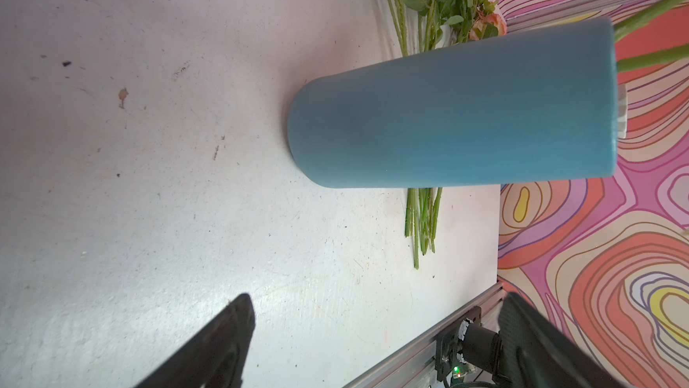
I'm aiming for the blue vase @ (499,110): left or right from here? right
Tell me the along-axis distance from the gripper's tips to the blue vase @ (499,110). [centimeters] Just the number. 5.9
